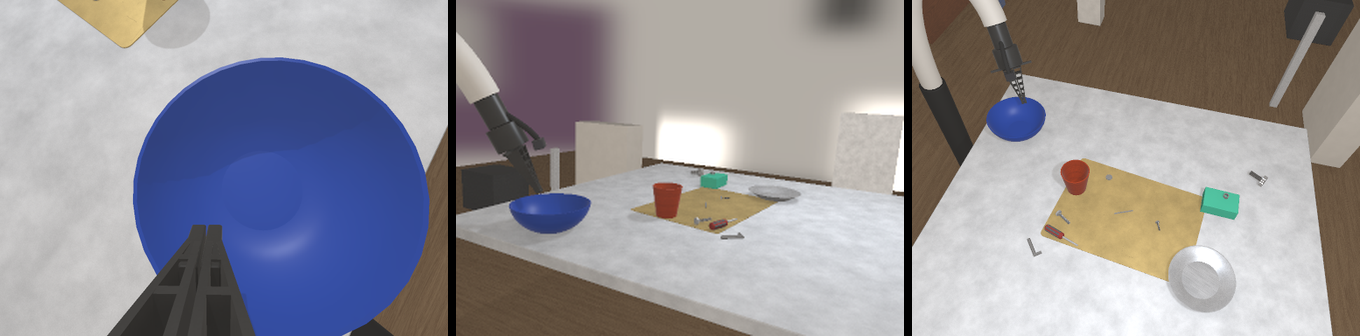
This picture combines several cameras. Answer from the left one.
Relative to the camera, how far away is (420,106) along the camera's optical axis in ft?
0.636

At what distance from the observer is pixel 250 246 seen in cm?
17.3

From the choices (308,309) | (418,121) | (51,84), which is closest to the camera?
(308,309)

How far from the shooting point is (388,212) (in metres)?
0.134

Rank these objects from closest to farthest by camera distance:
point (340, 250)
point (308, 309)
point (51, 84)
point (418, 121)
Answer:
point (308, 309)
point (340, 250)
point (418, 121)
point (51, 84)

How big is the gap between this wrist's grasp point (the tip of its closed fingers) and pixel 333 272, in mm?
100

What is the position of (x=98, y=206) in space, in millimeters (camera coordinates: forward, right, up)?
(208, -135, -42)

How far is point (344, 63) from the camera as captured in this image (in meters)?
0.215

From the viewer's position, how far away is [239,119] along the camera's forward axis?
191 millimetres

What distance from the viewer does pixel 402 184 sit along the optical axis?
130 mm

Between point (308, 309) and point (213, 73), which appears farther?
point (213, 73)

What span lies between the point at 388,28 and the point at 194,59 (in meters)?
0.225

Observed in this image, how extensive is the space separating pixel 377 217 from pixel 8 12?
55.1 centimetres

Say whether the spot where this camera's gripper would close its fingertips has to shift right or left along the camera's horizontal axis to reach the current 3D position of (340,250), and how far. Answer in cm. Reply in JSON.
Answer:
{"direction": "right", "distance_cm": 9.8}

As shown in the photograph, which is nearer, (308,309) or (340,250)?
(308,309)

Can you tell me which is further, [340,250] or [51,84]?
[51,84]

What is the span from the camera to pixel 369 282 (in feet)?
0.394

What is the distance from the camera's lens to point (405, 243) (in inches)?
4.61

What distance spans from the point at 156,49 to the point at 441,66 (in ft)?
1.052

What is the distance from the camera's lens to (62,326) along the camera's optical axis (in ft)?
0.601

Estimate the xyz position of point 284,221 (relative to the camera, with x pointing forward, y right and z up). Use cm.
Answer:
(17.9, 5.6, -4.9)

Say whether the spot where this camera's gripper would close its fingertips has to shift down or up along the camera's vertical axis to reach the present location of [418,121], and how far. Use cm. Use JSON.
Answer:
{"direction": "up", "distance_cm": 8.4}

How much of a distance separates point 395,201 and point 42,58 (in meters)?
0.433

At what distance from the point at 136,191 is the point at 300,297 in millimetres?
136

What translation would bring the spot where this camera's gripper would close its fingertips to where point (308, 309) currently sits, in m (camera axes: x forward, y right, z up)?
(0.016, 0.064, -0.052)

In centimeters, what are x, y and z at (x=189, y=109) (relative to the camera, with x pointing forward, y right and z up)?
(16.7, -2.9, 5.0)

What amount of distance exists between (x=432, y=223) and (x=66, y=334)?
1.158 metres
